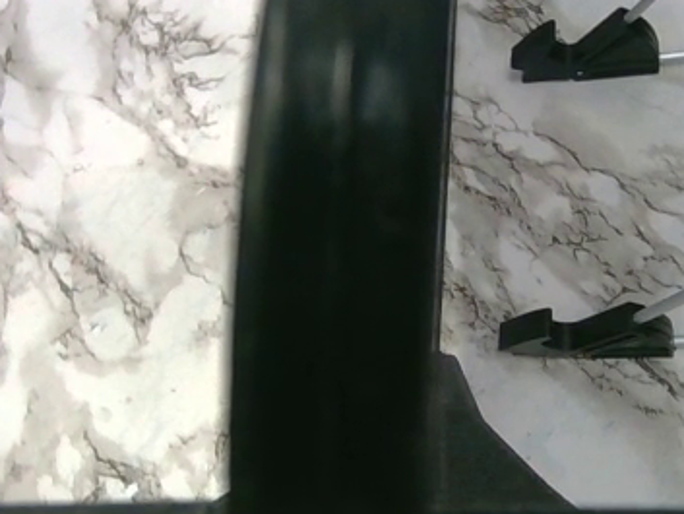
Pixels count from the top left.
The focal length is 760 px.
From the viewpoint of this photo, the point at column 169, row 175 is 461mm away.
Of the point at column 159, row 24 and the point at column 138, row 288, the camera is farther from the point at column 159, row 24.
The z-distance from the camera to the point at column 210, row 119 is 469mm.
Along the camera's viewing axis, the point at column 529, row 132 is 385mm out.
The depth at the point at column 70, row 173 is 491mm.
The point at column 667, row 140 sits 355mm from the camera.
